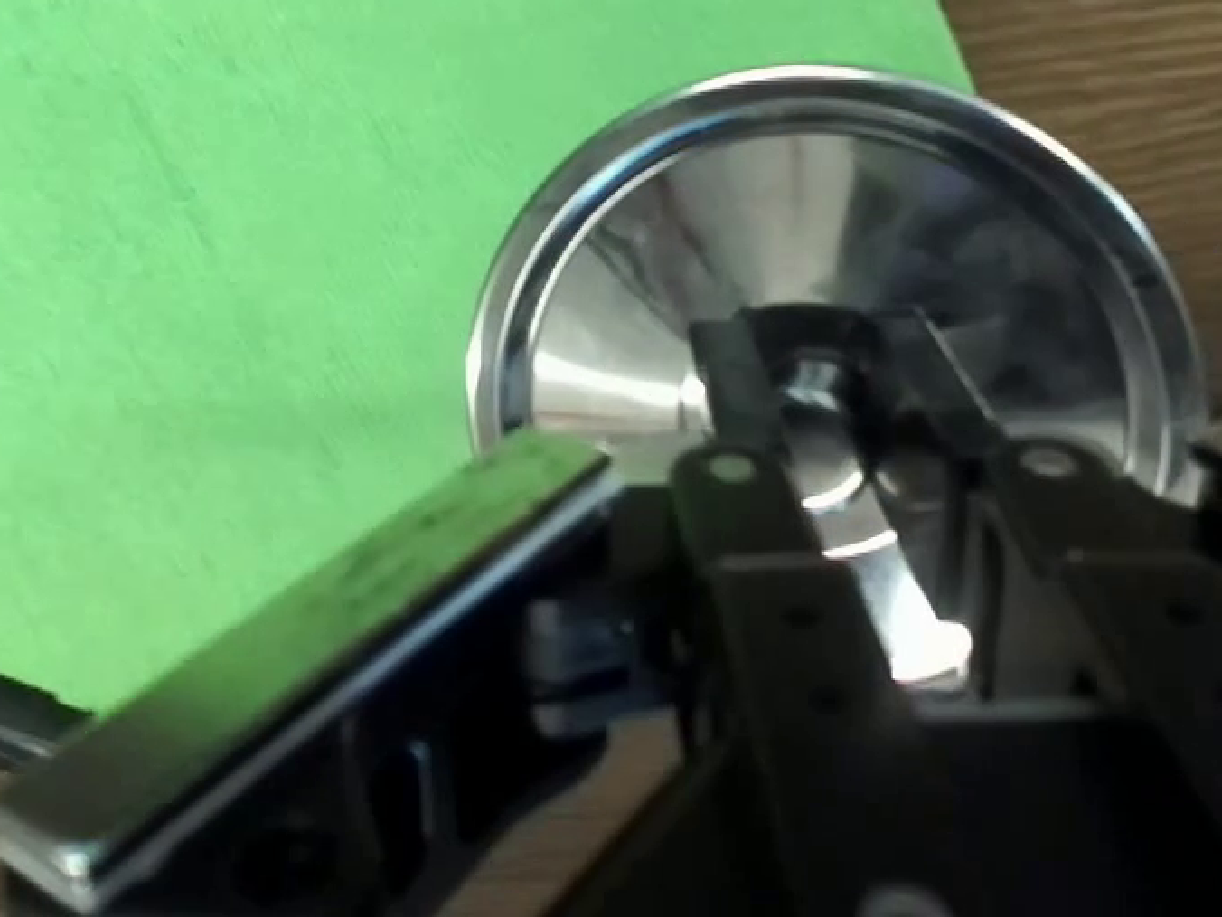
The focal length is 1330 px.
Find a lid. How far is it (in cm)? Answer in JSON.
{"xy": [843, 189], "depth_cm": 18.2}
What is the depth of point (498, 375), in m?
0.20
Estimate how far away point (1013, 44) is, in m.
0.24
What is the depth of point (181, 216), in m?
0.28
